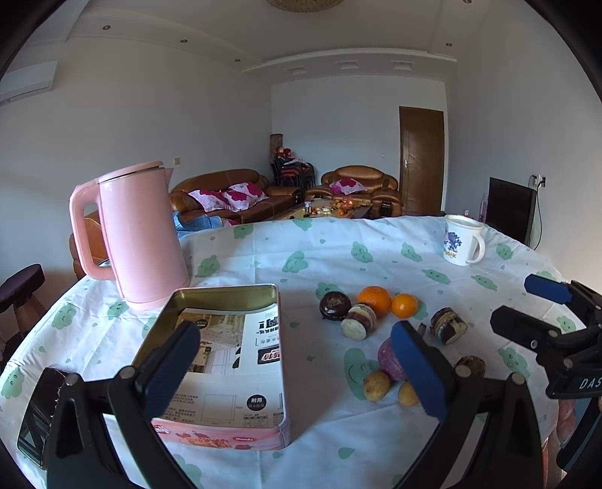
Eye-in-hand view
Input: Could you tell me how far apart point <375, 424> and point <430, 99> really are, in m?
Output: ~4.843 m.
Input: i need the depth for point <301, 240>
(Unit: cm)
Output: ~49.1 cm.
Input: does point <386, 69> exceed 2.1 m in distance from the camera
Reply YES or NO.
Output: YES.
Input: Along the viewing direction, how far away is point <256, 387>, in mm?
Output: ~202 mm.
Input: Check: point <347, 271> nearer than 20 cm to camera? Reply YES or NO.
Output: NO.
